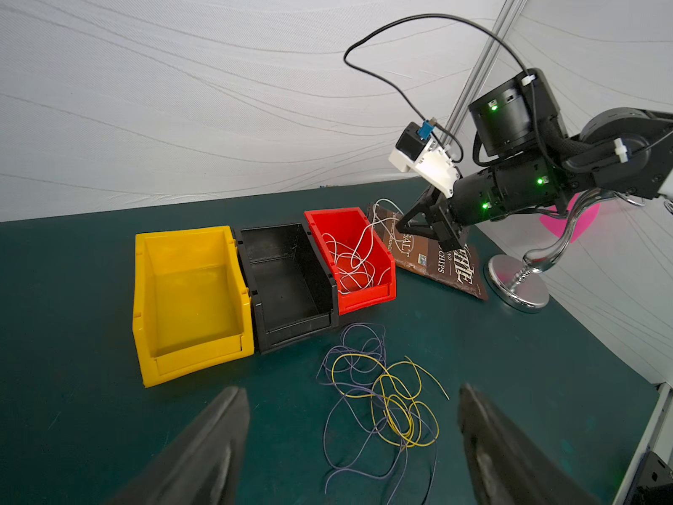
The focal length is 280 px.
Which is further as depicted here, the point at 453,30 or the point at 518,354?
the point at 453,30

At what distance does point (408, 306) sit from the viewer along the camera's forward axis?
1.730 feet

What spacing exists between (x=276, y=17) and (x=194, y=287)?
42.3 cm

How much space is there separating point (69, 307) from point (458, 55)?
890 mm

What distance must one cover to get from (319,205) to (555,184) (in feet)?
1.593

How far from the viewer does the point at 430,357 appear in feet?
1.529

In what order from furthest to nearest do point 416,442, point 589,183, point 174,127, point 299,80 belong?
1. point 299,80
2. point 174,127
3. point 416,442
4. point 589,183

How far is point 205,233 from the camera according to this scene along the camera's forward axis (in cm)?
43.0

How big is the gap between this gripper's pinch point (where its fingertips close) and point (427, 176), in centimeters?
27.0

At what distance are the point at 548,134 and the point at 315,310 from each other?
373mm

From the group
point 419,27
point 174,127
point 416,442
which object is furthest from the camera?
point 419,27

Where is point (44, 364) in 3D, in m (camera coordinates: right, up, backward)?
(-0.331, -0.119, -0.345)

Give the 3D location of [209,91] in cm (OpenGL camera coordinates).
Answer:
(-21.3, 25.4, -48.2)

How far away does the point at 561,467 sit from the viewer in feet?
1.297

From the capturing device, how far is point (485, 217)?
307 millimetres

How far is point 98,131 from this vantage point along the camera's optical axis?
448mm

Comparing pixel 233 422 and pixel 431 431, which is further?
pixel 431 431

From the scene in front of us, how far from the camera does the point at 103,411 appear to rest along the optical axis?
12.91 inches

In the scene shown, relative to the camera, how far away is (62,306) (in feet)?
1.281

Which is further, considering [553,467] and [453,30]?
[453,30]

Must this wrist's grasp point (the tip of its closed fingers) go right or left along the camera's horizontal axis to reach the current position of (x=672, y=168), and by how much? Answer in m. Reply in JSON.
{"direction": "right", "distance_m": 0.251}

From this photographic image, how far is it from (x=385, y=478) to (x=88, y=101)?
0.617 metres

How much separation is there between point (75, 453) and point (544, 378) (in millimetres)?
657

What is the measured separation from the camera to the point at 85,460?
11.80 inches

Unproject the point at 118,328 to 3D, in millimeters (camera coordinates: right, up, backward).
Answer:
(-282, -92, -388)

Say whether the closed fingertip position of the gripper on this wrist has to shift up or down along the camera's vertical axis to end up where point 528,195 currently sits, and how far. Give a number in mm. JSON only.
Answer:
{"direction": "up", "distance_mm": 102}

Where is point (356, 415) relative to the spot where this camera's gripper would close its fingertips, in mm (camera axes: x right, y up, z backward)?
(22, -155, -285)
